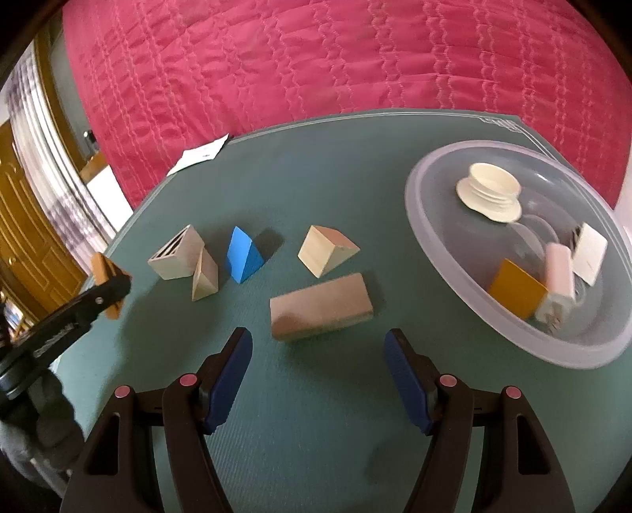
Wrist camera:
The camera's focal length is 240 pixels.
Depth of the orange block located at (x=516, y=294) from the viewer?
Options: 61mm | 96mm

96mm

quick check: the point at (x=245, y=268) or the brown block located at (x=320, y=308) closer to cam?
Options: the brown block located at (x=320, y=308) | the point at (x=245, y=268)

the brown block located at (x=320, y=308)

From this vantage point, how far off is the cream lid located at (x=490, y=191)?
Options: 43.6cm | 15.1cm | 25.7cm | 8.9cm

15.1cm

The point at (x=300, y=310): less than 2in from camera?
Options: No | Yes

No

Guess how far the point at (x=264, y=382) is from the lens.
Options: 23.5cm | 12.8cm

12.8cm

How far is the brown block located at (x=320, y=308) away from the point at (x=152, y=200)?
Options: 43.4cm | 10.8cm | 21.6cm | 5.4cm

43.4cm

